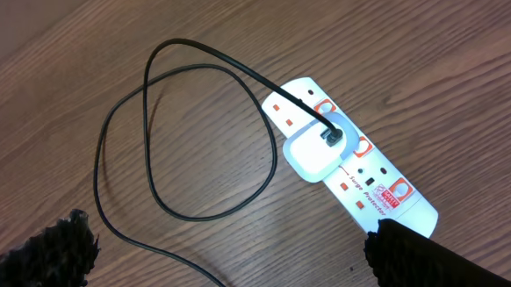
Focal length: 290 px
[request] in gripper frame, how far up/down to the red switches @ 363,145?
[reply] The up/down move of the end effector in its own frame that lines it up with the red switches @ 363,145 is 64 millimetres down.
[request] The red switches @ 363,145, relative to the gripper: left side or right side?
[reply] Horizontally, the red switches @ 363,145 are offset from the gripper to the right.
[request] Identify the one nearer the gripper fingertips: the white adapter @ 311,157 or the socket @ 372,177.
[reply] Between the white adapter @ 311,157 and the socket @ 372,177, the closer to the fingers is the white adapter.
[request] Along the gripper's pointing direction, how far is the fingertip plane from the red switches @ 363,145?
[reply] Measured along the approach axis, the fingertips are short of the red switches @ 363,145 by 183 millimetres.
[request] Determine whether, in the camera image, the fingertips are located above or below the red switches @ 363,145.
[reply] In the camera image, the fingertips are below the red switches @ 363,145.
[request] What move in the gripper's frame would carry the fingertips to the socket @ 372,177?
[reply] The hand-frame displacement from the fingertips to the socket @ 372,177 is 130 millimetres to the right, 88 millimetres down and 161 millimetres forward.
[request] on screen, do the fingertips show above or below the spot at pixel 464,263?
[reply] In the image, the fingertips are above the spot at pixel 464,263.
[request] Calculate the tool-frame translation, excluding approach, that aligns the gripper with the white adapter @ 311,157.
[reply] To center the white adapter @ 311,157 on the tool axis, the gripper moves 67 millimetres to the right and 64 millimetres down.
